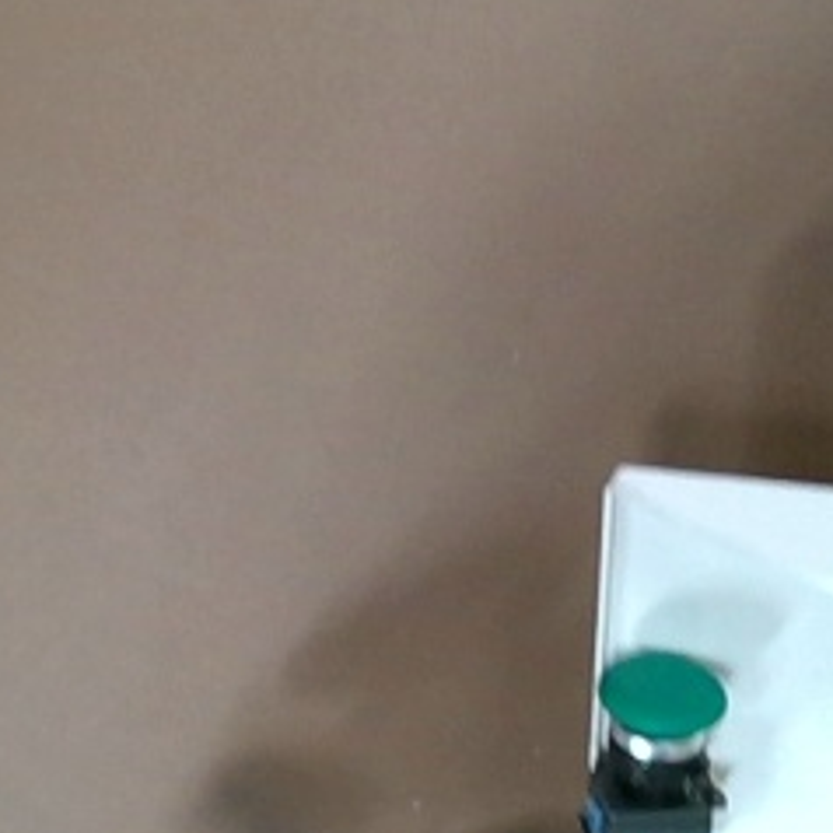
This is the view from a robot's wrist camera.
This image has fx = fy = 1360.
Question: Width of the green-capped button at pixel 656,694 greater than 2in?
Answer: no

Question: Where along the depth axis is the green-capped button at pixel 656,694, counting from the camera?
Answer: 402mm

